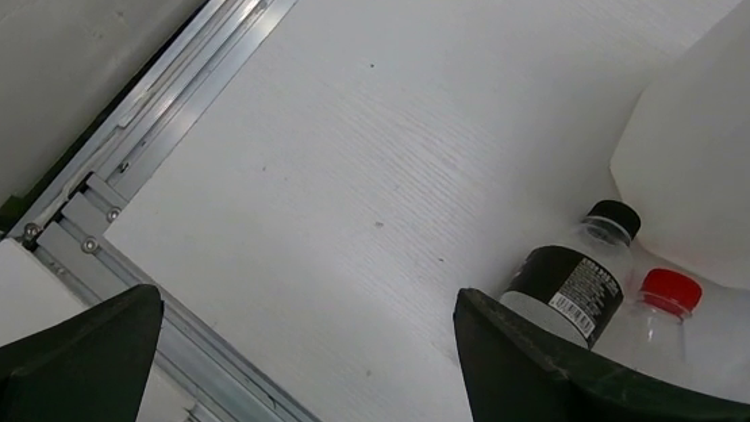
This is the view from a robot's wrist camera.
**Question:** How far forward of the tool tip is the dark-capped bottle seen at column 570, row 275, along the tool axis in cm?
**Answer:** around 10.1 cm

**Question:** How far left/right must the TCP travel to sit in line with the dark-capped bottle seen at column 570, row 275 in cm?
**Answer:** right: 15.1 cm

